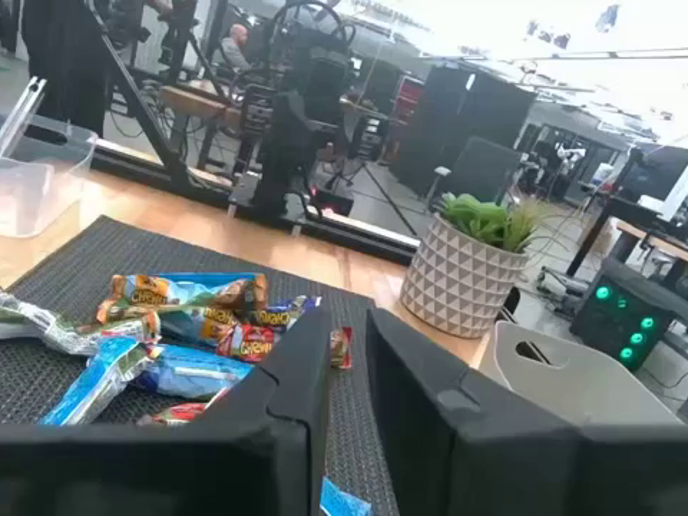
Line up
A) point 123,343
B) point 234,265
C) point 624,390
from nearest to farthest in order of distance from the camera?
point 123,343 < point 624,390 < point 234,265

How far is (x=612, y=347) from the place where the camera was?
10.978ft

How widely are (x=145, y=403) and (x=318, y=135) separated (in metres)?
0.384

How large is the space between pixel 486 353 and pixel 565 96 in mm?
5078

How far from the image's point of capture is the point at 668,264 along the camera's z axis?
144.28 inches

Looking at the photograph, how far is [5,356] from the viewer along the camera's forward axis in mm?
299

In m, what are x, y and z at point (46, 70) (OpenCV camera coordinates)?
(-0.433, -0.273, 0.636)

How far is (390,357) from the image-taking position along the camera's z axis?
0.290 ft

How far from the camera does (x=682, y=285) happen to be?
346.9 cm

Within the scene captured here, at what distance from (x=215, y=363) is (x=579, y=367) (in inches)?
14.44

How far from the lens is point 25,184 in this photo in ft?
1.369

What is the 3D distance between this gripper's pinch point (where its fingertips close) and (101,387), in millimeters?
220

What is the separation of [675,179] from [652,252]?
681 millimetres

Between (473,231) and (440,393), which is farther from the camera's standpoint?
(473,231)

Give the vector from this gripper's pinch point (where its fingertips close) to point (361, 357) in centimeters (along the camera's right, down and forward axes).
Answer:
(1.6, 8.3, 36.6)

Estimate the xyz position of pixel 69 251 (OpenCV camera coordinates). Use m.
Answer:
(-0.278, -0.007, 0.448)

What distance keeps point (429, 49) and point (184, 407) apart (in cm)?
513.6

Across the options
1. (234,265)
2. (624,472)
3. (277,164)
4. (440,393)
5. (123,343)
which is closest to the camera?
(624,472)

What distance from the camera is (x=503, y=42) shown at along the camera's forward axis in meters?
4.750

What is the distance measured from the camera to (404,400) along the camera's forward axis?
0.082 m

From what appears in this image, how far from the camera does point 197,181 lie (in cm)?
73.3

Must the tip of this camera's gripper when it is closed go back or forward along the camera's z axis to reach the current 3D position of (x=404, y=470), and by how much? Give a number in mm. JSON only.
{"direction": "back", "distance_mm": 27}

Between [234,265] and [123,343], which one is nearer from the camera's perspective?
[123,343]

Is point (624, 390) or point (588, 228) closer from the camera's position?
point (624, 390)

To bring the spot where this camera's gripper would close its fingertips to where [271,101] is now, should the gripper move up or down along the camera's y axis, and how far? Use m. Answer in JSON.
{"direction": "up", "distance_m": 0.209}

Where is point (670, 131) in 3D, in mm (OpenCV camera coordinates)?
(2987, -1169, 4503)

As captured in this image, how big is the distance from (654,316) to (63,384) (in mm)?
3634
